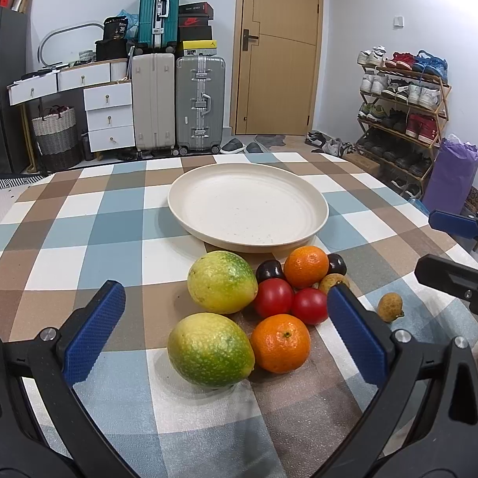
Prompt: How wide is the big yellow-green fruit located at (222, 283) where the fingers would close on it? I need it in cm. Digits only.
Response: 5.2

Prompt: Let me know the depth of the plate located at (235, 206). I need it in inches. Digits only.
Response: 13.7

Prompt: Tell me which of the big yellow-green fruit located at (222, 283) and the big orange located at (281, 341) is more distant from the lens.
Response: big yellow-green fruit

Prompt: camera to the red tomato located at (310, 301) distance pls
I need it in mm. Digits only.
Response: 182

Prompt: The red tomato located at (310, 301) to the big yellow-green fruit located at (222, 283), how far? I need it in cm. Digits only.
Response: 7.5

